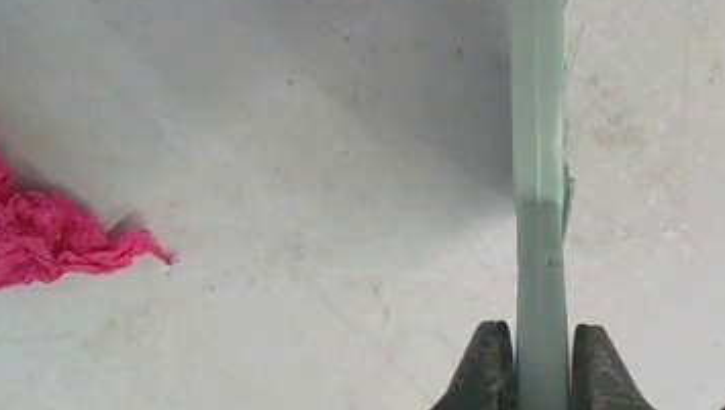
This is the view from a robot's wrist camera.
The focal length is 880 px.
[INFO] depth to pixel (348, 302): 0.302m
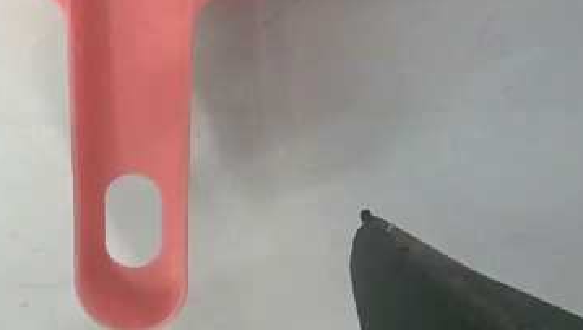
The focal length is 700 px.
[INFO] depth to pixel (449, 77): 0.196m
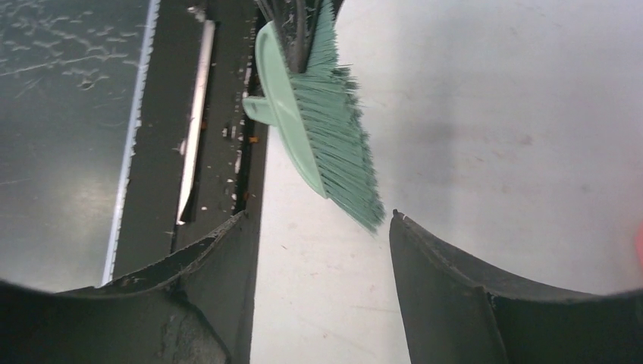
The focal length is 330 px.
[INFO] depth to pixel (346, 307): 0.314m
